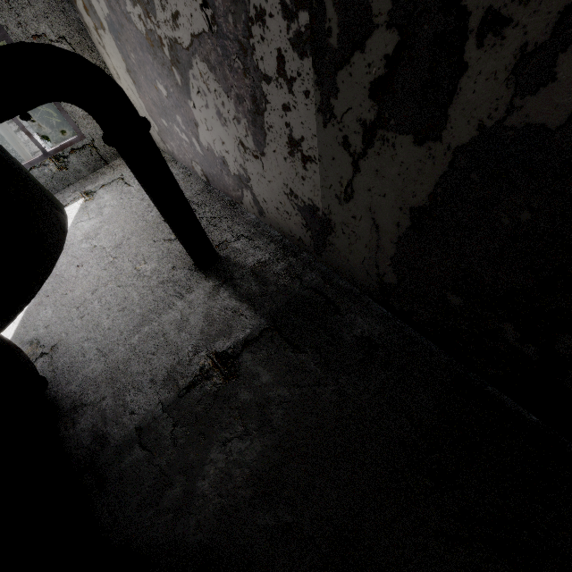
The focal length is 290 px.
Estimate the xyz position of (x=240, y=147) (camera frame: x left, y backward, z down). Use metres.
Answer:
(0.90, -5.72, -2.78)

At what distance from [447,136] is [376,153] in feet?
2.78

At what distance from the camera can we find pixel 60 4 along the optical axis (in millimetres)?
7516

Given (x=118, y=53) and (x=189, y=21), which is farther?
(x=118, y=53)

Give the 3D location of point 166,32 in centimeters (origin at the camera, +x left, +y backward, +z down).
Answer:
(211, -505, -447)

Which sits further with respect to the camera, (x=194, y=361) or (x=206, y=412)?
(x=194, y=361)

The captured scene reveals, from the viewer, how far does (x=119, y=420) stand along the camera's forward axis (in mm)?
5207

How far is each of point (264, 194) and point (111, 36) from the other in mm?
5666

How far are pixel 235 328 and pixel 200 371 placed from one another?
105cm

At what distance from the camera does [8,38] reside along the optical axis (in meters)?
7.29

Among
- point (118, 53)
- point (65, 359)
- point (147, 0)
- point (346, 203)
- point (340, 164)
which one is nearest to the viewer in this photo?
point (340, 164)

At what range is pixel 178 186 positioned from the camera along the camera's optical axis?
17.2ft

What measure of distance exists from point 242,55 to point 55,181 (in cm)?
904

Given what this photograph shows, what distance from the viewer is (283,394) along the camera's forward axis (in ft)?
16.4

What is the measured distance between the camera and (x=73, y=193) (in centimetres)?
960

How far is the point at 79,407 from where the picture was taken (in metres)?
5.46

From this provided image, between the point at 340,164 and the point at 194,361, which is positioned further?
the point at 194,361

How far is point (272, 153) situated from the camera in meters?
5.01

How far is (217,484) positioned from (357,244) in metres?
4.43

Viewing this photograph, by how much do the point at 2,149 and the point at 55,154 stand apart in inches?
291

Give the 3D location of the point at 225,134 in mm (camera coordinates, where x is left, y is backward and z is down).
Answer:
(1237, -5863, -3106)

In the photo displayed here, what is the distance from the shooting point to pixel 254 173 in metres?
6.04

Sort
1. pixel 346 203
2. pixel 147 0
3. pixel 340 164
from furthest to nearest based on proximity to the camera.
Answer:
pixel 147 0, pixel 346 203, pixel 340 164
